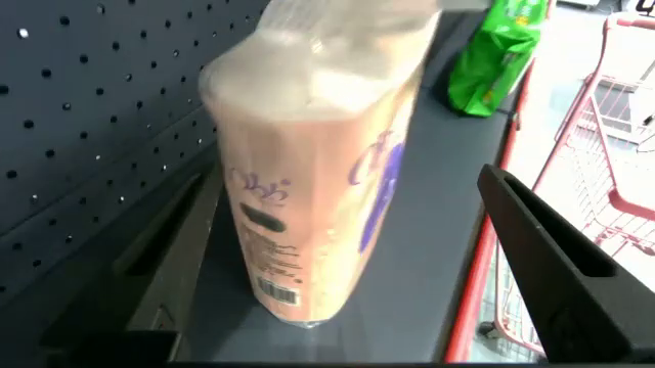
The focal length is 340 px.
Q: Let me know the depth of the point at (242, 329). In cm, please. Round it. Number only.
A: 23
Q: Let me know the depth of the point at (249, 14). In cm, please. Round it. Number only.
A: 34
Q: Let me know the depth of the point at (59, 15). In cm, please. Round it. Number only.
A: 20
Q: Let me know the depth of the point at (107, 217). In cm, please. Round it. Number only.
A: 28
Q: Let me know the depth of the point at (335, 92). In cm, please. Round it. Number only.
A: 11
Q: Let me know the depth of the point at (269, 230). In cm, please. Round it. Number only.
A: 16
